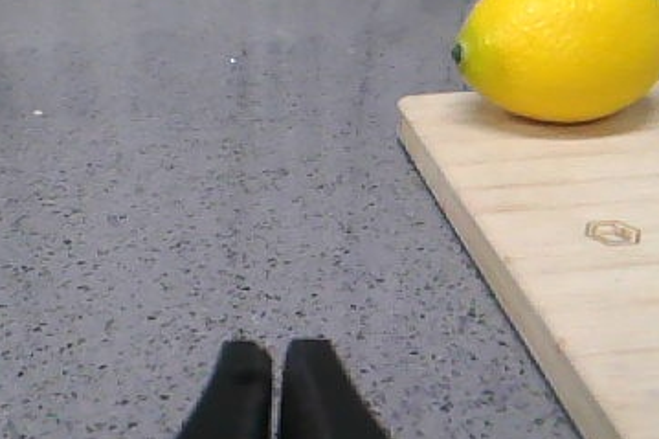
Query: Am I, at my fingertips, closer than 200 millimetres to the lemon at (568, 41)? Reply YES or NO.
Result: NO.
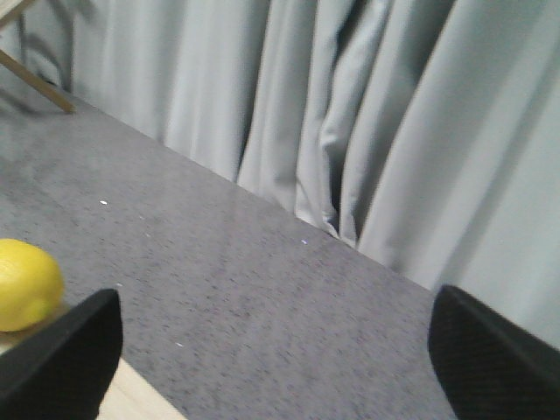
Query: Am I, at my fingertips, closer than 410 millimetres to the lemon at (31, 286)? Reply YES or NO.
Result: YES.
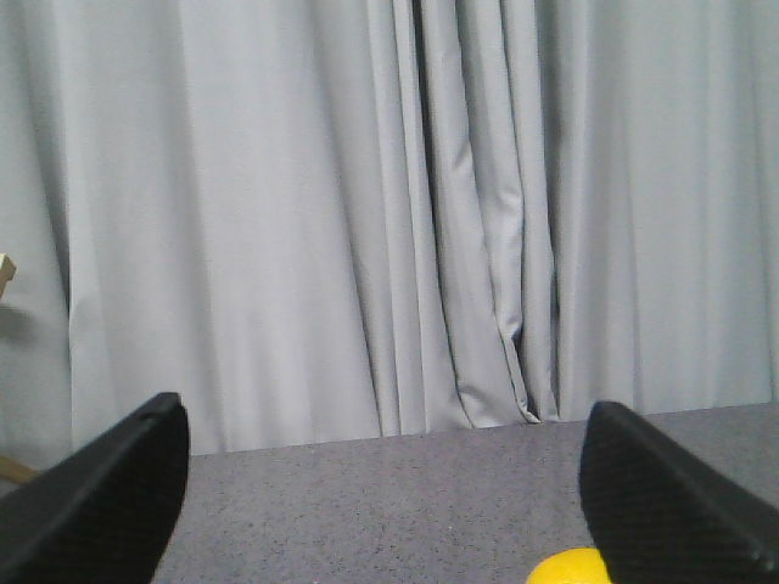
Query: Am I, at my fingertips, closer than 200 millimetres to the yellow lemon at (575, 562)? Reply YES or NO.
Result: NO.
